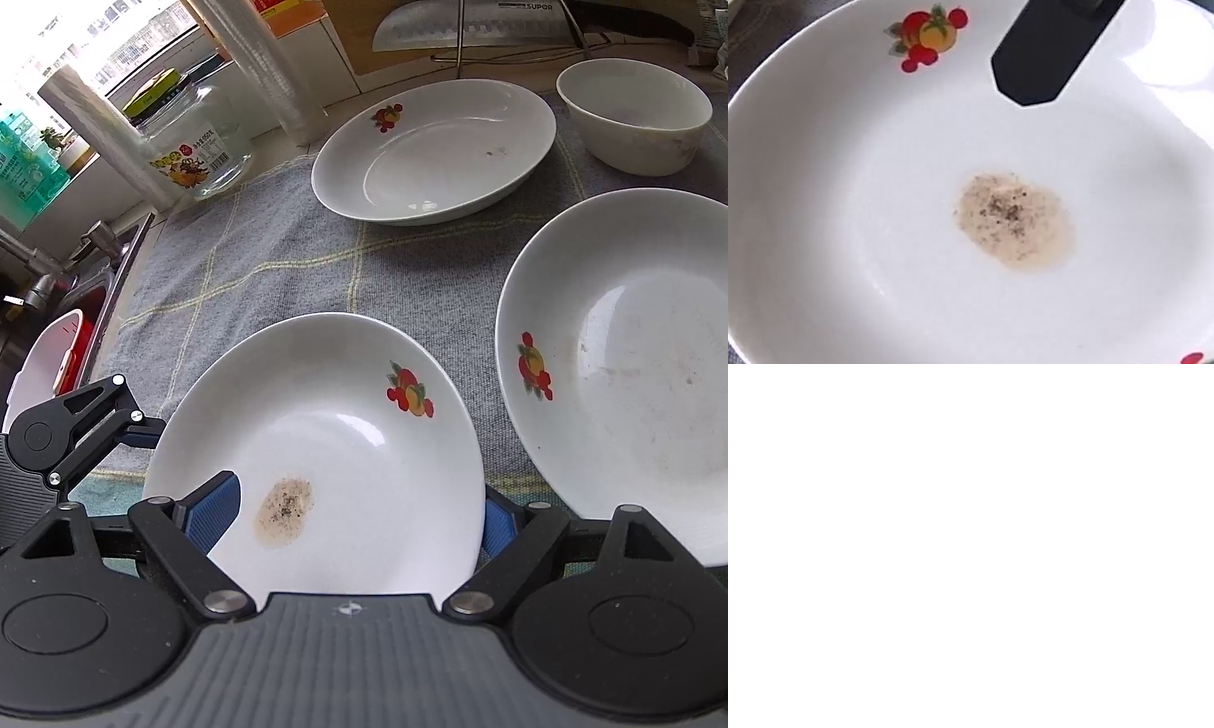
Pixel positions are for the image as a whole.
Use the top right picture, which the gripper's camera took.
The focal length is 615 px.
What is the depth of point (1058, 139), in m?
0.201
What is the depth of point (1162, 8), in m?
0.200
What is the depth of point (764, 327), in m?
0.132
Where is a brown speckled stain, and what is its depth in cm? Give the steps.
Location: (1016, 232)
Endpoints: (958, 200), (1071, 245)
Size in pixels = sqrt((1071 - 958)**2 + (245 - 200)**2) = 122 px
Physical size ~ 3.7 cm
Depth = focal length * physical size / size in pixels = 615 * 3.7 / 122 = 18.7 cm
